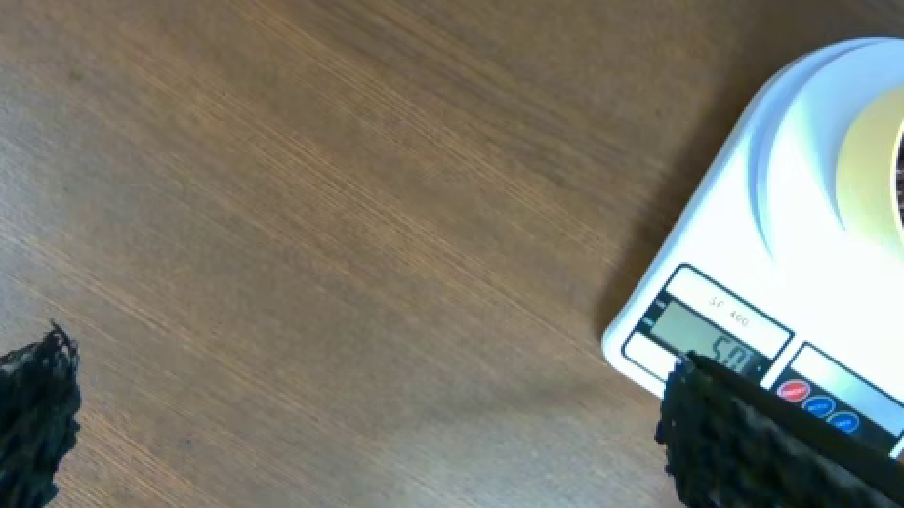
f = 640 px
the scale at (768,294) fingertip range:
286 mm
